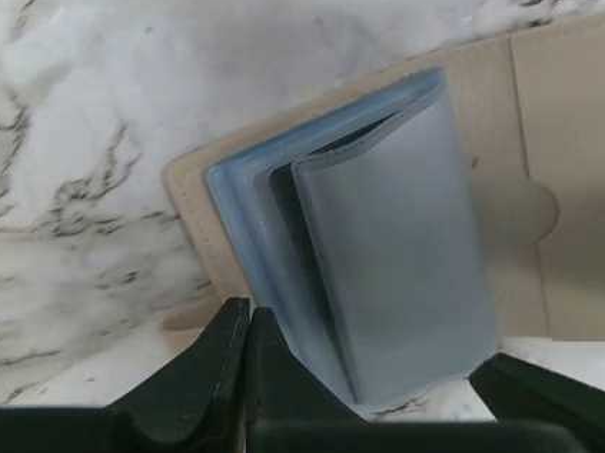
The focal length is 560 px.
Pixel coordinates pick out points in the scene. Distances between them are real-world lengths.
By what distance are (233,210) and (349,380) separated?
0.070 m

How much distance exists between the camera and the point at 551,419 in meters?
0.104

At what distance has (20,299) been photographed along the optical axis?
5.92 inches

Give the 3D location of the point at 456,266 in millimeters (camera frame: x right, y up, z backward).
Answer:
(47, -12, -174)

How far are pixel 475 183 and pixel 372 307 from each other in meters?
0.050

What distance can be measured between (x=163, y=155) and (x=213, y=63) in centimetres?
2.7

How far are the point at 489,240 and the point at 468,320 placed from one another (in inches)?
1.06

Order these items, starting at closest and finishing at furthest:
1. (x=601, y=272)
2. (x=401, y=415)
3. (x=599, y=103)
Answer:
(x=599, y=103) < (x=601, y=272) < (x=401, y=415)

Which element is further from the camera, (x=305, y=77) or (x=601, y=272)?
(x=601, y=272)

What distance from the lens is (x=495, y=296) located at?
0.641 ft

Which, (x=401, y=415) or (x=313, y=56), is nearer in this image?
(x=313, y=56)

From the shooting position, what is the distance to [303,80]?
0.154 meters

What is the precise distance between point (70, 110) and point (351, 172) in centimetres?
7.4

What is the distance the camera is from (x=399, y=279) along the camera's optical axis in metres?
0.167

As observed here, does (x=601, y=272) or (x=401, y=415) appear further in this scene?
(x=401, y=415)

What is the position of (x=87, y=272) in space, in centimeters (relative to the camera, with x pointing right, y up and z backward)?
(-6.0, -1.3, -15.4)

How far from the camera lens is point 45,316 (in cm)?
15.4

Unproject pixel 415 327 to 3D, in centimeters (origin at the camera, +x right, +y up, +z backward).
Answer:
(3.5, -3.2, -17.6)

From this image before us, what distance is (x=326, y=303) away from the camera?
0.171 metres

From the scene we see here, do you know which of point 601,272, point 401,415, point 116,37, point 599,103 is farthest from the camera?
point 401,415

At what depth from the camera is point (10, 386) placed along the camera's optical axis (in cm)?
15.8

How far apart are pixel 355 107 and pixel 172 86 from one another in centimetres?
5.0

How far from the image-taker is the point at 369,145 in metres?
0.151
